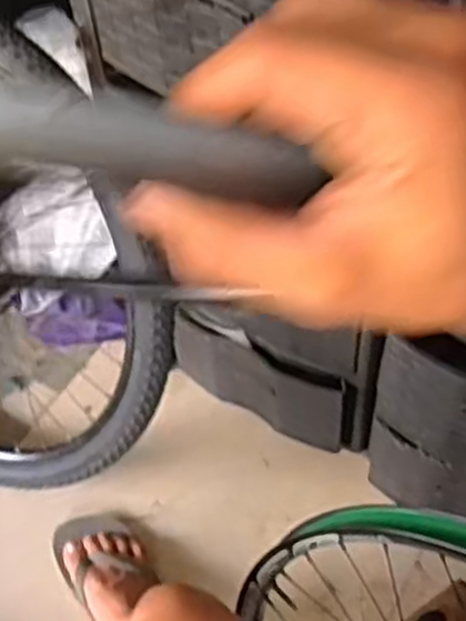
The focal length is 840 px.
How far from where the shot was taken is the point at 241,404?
127.7cm

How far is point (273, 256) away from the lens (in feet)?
0.77

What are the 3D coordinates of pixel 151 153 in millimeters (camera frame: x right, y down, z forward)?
(-22, -42, 227)

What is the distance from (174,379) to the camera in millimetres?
1330

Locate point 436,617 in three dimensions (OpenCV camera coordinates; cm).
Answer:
(23.7, 35.4, 96.2)

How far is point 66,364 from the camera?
4.591ft

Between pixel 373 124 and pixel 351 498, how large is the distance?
40.90 inches

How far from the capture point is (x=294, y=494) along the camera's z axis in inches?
47.71

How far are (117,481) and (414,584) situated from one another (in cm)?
44.5

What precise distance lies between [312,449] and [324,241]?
3.440ft

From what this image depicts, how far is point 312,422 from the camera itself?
1.20 metres

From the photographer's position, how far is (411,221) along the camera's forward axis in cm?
21.9

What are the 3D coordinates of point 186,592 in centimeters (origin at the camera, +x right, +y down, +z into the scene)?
(-3.6, 22.7, 68.3)

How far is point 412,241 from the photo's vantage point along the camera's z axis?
8.74 inches

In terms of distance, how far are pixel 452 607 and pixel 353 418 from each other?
0.28 m

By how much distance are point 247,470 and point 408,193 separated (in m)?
1.07

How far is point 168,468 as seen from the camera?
1.25 meters
